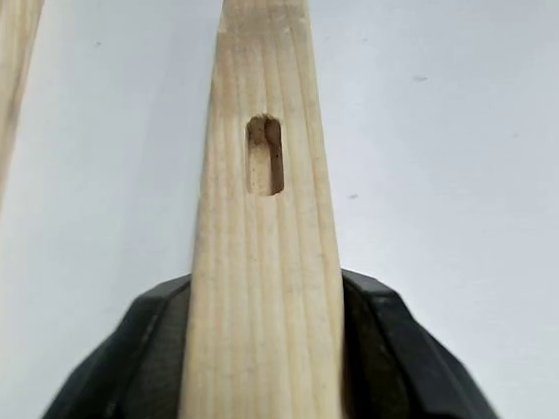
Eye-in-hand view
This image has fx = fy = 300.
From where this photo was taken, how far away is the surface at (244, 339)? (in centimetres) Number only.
6.9

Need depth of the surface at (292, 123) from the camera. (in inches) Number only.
3.9

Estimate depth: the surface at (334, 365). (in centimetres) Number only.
6.6

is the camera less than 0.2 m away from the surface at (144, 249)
Yes.

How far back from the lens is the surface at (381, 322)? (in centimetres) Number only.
6.2

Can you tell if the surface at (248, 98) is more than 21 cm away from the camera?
No.

